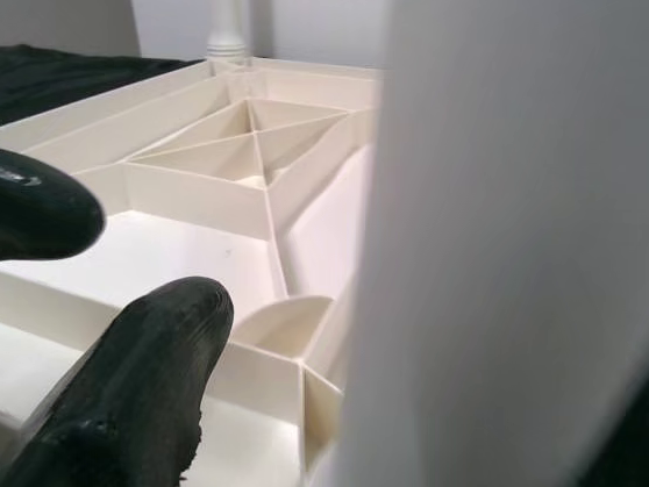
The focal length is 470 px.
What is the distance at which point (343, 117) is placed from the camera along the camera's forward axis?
1.223 feet

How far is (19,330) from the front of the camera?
6.90 inches

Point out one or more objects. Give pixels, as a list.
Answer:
- leg (515, 262)

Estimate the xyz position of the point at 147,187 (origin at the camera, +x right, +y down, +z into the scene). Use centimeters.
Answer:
(-10.8, -3.4, 28.4)

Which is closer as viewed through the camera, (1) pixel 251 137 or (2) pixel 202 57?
(1) pixel 251 137

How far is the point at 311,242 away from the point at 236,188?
5.2 centimetres

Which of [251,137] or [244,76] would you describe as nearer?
[251,137]

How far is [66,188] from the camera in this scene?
0.300 feet

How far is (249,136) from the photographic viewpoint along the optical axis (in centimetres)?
33.3

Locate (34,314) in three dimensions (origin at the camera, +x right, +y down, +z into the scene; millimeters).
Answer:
(-106, 26, 170)

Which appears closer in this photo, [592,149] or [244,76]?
[592,149]

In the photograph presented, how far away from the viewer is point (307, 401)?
0.139 metres

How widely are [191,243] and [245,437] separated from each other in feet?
0.474

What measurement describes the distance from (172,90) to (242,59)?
108mm

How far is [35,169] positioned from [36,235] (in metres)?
0.013

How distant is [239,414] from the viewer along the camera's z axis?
14.6 cm

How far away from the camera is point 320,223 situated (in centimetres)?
27.5

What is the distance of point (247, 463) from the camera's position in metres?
0.133
